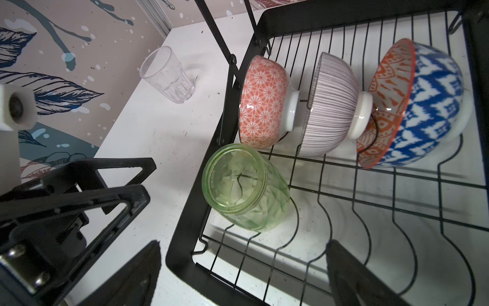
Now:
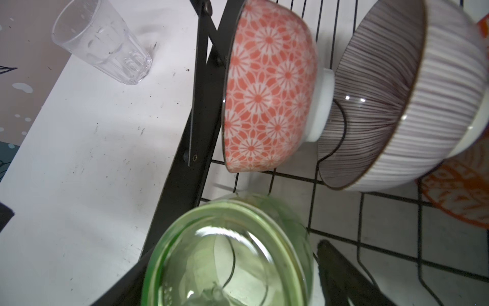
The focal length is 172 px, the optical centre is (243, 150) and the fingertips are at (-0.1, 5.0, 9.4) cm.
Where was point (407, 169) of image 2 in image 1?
[325, 133]
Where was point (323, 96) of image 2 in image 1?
[291, 103]
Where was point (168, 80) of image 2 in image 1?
[205, 100]
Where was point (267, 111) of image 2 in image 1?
[259, 108]
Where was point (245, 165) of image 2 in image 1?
[250, 139]
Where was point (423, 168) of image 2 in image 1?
[334, 133]
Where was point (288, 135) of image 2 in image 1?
[271, 121]
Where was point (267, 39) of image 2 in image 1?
[260, 77]
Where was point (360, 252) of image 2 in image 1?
[320, 198]
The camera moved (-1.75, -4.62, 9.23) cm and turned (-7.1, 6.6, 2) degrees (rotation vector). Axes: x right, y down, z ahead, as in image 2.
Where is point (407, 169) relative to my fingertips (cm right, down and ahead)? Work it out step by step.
Same point in image 1: (325, 133)
Lens distortion: small
Without the rotation = (325, 133) rotated by (7.1, -6.6, -2) degrees = (302, 110)
Disparity in x = 302 - 407 = -105 px
Pixels from centre = 302 - 243 = 59 px
Depth = (focal length × move right - pixels from centre × move ahead) / disparity = (172 × (-1.75) - 59 × 9.23) / (-105) = (-301 - 544.57) / (-105) = -845.57 / (-105) = 8.1 cm
Right of the camera = (x - centre x) × depth / focal length = (407 - 243) × 8.1 / 172 = 7.7 cm
Down from the camera = (y - centre y) × depth / focal length = (169 - 150) × 8.1 / 172 = 0.9 cm
From the fingertips = (right, down, depth) - fingertips = (7.7, 0.9, 8.1) - (-0.1, 5.0, 9.4) = (7.8, -4.1, -1.3) cm
Between the fingers? no
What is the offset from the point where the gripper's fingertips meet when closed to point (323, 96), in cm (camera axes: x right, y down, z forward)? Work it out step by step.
Same point in image 1: (291, 103)
Lens distortion: small
Without the rotation = (291, 103) rotated by (7.1, -6.6, -2) degrees = (270, 79)
Disparity in x = 270 - 323 = -53 px
Pixels from centre = 270 - 243 = 27 px
Depth = (focal length × move right - pixels from centre × move ahead) / disparity = (172 × (-1.75) - 27 × 9.23) / (-53) = (-301 - 249.21) / (-53) = -550.21 / (-53) = 10.4 cm
Right of the camera ≈ 4.8 cm
Down from the camera ≈ -3.1 cm
From the fingertips = (right, down, depth) - fingertips = (4.8, -3.1, 10.4) - (-0.1, 5.0, 9.4) = (4.9, -8.1, 1.0) cm
Between the fingers? no
